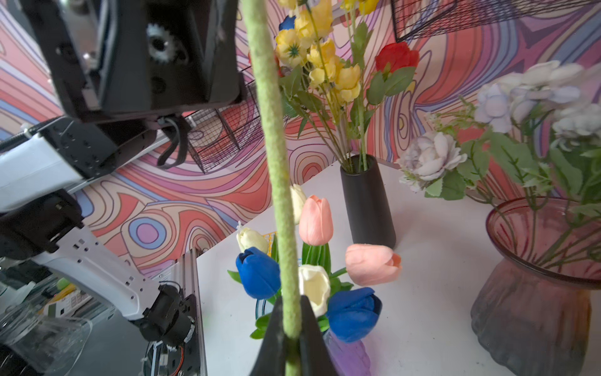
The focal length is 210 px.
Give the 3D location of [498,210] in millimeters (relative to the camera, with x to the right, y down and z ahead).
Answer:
(233, 24, 235)

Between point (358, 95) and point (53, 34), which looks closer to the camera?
point (53, 34)

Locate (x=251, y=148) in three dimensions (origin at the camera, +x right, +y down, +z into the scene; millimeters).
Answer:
(-138, -132, 760)

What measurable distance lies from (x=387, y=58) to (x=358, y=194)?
249mm

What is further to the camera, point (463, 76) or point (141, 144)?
point (463, 76)

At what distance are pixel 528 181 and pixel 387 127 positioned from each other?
545 mm

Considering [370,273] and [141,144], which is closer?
[370,273]

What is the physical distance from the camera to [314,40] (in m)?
0.303

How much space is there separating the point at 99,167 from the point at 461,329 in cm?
54.3

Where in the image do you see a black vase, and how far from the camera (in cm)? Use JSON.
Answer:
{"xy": [367, 202], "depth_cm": 41.9}

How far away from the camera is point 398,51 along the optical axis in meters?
0.395

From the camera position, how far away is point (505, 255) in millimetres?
204

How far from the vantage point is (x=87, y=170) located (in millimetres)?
225

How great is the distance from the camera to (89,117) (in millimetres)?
115

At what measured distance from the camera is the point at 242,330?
0.477 metres

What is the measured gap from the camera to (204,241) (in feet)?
2.621

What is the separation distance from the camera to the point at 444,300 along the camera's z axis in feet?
1.235

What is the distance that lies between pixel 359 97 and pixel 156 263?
31.99 inches
